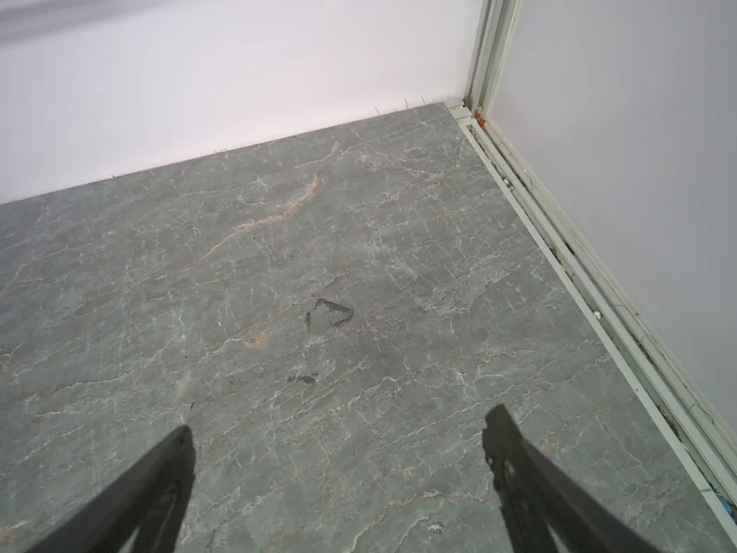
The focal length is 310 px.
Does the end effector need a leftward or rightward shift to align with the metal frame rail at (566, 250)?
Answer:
right
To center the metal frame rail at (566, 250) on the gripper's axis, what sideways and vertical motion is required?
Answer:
26.5 cm to the right and 6.0 cm down
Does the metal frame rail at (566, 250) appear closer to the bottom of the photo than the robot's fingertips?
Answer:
no
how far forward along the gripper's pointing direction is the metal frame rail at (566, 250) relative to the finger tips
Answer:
about 26.8 cm
